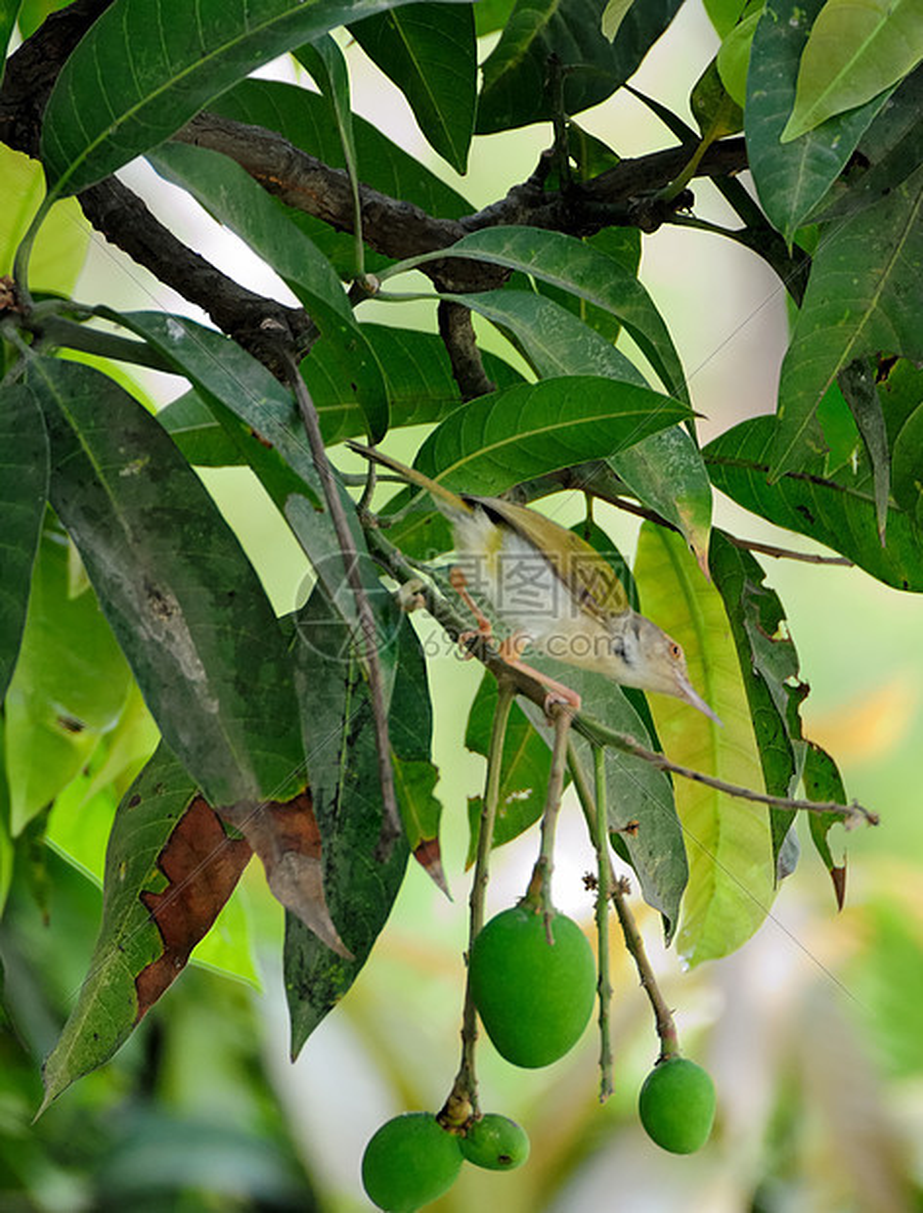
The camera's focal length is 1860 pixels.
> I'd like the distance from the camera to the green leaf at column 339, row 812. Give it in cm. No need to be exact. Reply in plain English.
The green leaf at column 339, row 812 sits 54 cm from the camera.
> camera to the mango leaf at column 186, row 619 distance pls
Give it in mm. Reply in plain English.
The camera sees the mango leaf at column 186, row 619 at a depth of 506 mm.
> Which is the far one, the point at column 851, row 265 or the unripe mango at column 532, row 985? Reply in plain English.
Of the pair the point at column 851, row 265 and the unripe mango at column 532, row 985, the one farther out is the point at column 851, row 265.
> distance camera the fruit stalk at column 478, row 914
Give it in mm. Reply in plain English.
The z-distance from the camera to the fruit stalk at column 478, row 914 is 497 mm.
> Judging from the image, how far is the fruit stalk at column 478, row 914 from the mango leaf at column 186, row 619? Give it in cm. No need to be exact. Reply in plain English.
Going straight from the fruit stalk at column 478, row 914 to the mango leaf at column 186, row 619 covers 11 cm.
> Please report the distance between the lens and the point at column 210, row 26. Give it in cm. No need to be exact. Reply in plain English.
The estimated depth of the point at column 210, row 26 from the camera is 52 cm.
